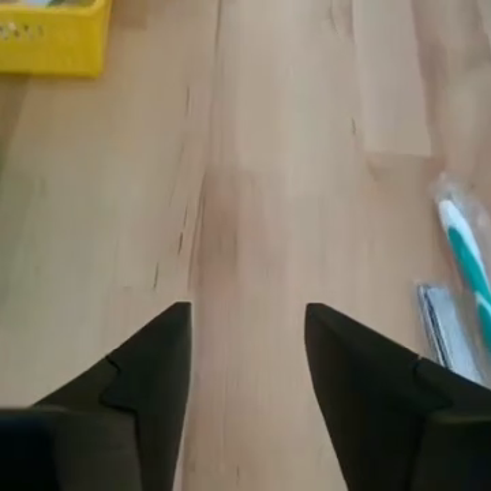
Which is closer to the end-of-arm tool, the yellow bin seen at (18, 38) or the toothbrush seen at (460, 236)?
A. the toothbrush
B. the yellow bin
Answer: A
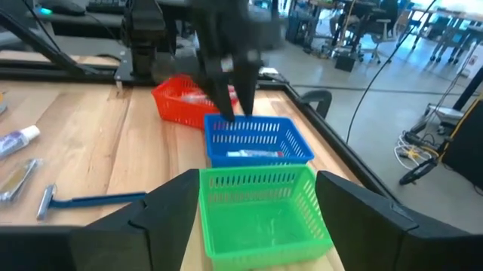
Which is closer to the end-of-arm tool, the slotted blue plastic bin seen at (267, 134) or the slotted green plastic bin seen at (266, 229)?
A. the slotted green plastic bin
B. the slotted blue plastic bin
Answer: A
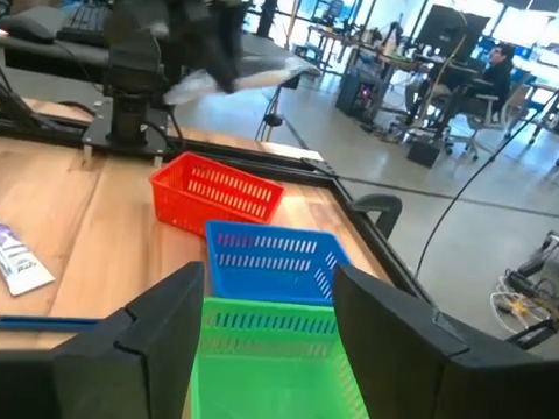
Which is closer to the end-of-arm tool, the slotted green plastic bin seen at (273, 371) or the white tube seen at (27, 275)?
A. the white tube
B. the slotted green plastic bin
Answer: B
